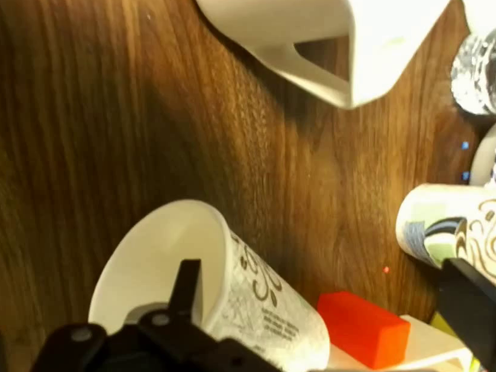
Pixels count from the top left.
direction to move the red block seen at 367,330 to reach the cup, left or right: left
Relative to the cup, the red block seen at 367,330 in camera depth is farther.
